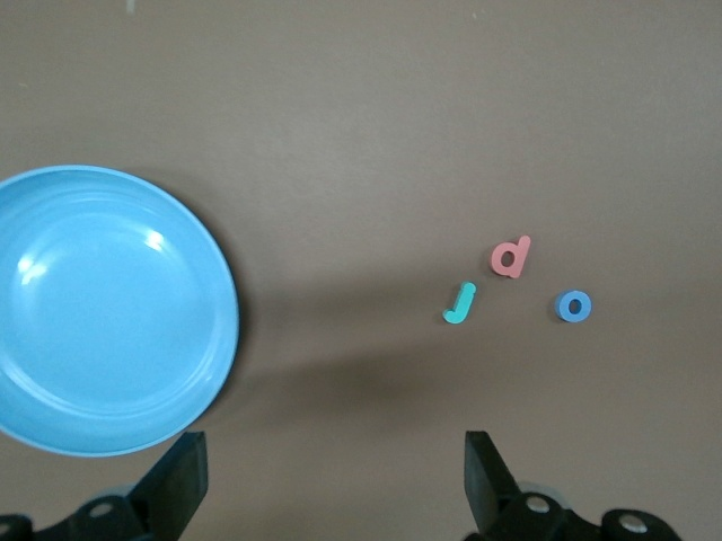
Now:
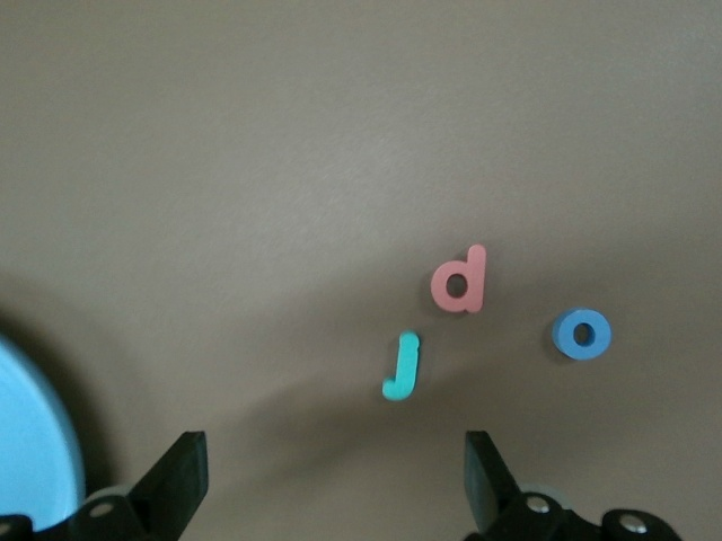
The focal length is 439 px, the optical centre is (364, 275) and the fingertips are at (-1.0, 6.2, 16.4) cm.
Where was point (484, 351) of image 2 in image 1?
[513, 304]
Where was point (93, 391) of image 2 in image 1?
[244, 277]
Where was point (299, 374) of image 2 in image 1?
[390, 294]
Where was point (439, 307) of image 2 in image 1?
[493, 270]
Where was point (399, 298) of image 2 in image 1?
[468, 259]
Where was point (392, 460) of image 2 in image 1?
[437, 362]
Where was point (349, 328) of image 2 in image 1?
[430, 271]
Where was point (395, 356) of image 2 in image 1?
[456, 295]
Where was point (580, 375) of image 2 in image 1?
[566, 332]
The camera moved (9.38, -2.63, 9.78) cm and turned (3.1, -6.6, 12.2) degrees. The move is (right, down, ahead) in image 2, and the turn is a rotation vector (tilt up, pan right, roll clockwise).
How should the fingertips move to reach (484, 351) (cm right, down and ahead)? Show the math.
Same point in image 1: (513, 304)
Lens distortion: small
Without the rotation = (513, 304) rotated by (-3.1, 6.6, -12.2) degrees = (578, 290)
Parallax in x = 578 - 484 = 94 px
Pixels from centre = 578 - 364 = 214 px
Depth = (focal length * move right - pixels from centre * move ahead) / parallax = (439 * 9.38 - 214 * 9.78) / 94 = (4117.82 - 2092.92) / 94 = 2024.9 / 94 = 21.5 cm
Right of the camera = (x - centre x) * depth / focal length = (484 - 364) * 21.5 / 439 = 5.9 cm
Down from the camera = (y - centre y) * depth / focal length = (351 - 275) * 21.5 / 439 = 3.7 cm
Offset = (right, down, depth) - fingertips = (5.9, 3.7, 21.5) - (-1.0, 6.2, 16.4) = (6.9, -2.5, 5.1) cm
Between the fingers? no
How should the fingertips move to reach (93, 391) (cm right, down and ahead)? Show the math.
Same point in image 1: (244, 277)
Lens distortion: small
Without the rotation = (244, 277) rotated by (-3.1, 6.6, -12.2) degrees = (302, 320)
Parallax in x = 302 - 93 = 209 px
Pixels from centre = 302 - 364 = -62 px
Depth = (focal length * move right - pixels from centre * move ahead) / parallax = (439 * 9.38 - (-62) * 9.78) / 209 = (4117.82 - (-606.36)) / 209 = 4724.18 / 209 = 22.6 cm
Right of the camera: about -14.2 cm
Down from the camera: about 6.1 cm
Offset = (right, down, depth) - fingertips = (-14.2, 6.1, 22.6) - (-1.0, 6.2, 16.4) = (-13.2, -0.1, 6.2) cm
Between the fingers? no
